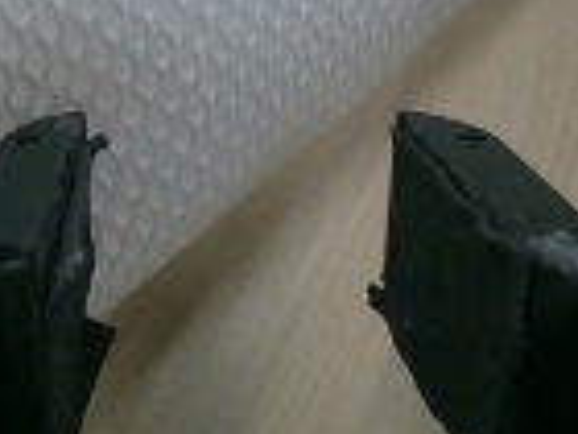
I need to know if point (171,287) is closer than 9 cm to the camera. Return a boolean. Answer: false
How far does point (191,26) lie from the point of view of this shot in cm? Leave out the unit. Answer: 10.8
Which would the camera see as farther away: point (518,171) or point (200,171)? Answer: point (200,171)
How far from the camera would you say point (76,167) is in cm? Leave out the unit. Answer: 8.6
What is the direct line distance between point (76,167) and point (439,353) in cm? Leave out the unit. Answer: 3.8
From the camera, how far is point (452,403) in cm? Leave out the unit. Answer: 8.5
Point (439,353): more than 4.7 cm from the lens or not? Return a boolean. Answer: true
